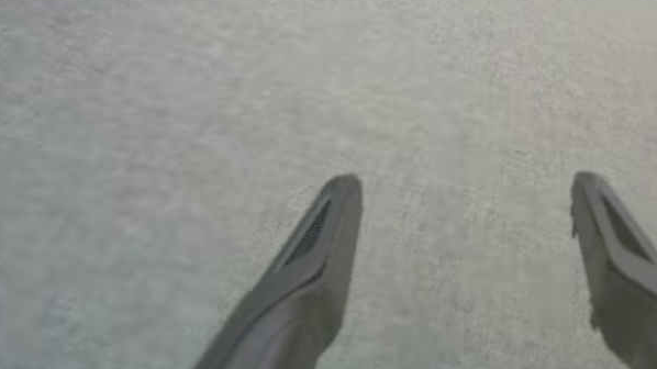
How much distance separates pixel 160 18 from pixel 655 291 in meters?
0.166

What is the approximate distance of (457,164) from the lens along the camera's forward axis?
17.4 centimetres

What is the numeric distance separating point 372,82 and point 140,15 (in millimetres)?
75

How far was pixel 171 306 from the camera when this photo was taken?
0.134 meters

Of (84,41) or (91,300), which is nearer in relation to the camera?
(91,300)

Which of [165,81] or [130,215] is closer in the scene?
[130,215]

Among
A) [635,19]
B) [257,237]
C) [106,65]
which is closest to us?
[257,237]

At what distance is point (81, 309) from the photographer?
5.14 inches

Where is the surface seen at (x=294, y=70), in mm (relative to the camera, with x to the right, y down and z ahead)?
(-10, -38, 183)

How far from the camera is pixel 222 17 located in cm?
19.2

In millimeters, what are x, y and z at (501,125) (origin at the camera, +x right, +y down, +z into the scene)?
(63, -21, 190)

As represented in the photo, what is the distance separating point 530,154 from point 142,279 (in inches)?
4.96

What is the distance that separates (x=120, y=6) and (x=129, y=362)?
112 mm

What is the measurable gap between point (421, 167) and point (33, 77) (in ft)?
0.355

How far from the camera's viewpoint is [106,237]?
5.50 inches

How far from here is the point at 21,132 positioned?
15.1 cm

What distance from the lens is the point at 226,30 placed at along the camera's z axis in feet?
0.617

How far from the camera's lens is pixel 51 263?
0.135 metres

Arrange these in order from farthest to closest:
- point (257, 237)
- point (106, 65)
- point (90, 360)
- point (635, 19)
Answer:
point (635, 19) → point (106, 65) → point (257, 237) → point (90, 360)

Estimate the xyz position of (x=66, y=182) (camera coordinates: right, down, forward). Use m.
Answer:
(-0.060, -0.001, 0.145)

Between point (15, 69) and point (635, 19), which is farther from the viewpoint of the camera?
point (635, 19)

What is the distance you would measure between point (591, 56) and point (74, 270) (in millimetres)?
226

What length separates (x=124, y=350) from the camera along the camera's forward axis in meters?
0.127
